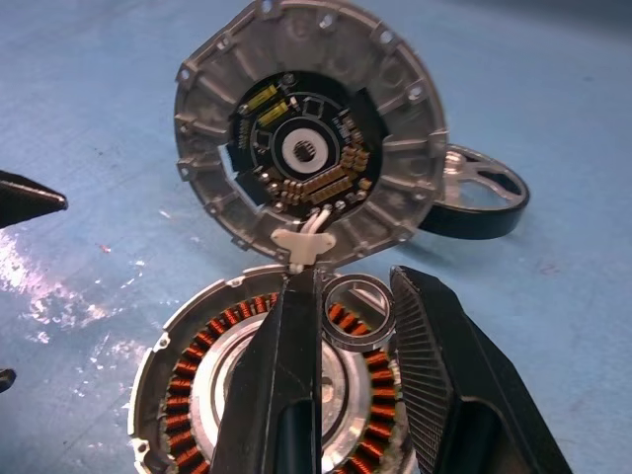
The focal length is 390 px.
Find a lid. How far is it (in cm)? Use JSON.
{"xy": [310, 123], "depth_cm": 13.3}
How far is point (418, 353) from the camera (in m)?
0.079
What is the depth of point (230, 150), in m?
0.143
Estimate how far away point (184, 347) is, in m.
0.147
